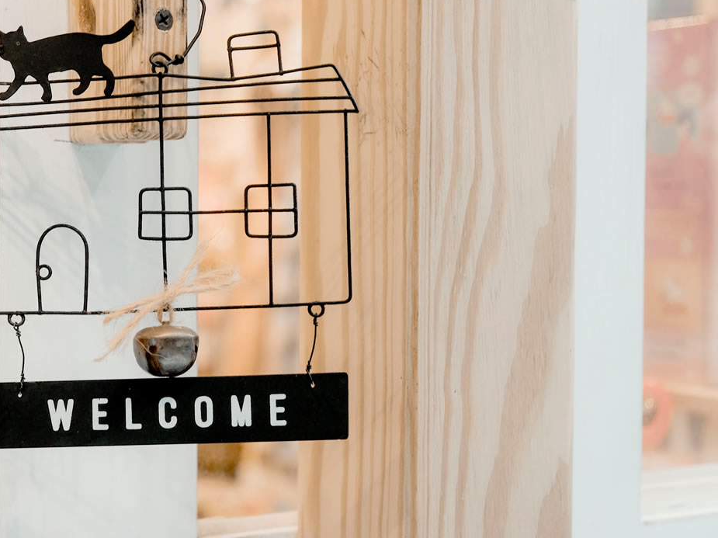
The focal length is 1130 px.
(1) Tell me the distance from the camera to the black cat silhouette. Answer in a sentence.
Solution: Relative to the camera, the black cat silhouette sits at a depth of 57.5 cm.
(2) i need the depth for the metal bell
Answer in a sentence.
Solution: The metal bell lies at roughly 56.8 cm from the camera.
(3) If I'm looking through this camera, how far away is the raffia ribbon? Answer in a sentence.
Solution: From where the picture was taken, the raffia ribbon is about 58.4 cm away.
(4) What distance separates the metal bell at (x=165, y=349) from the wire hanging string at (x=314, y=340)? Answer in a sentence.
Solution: Measured in 3D, the distance from the metal bell at (x=165, y=349) to the wire hanging string at (x=314, y=340) is 7.6 cm.
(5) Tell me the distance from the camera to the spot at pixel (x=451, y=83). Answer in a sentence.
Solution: The camera sees the spot at pixel (x=451, y=83) at a depth of 69.3 cm.
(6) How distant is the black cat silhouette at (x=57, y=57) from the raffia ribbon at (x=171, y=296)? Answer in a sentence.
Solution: The real-world distance between the raffia ribbon at (x=171, y=296) and the black cat silhouette at (x=57, y=57) is approximately 13.4 cm.
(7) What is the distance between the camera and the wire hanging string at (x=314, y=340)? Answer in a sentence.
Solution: The picture puts the wire hanging string at (x=314, y=340) at a depth of 57.4 cm.
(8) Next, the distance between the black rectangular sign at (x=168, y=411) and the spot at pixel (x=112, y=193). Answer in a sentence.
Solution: distance from the black rectangular sign at (x=168, y=411) to the spot at pixel (x=112, y=193) is roughly 16.4 cm
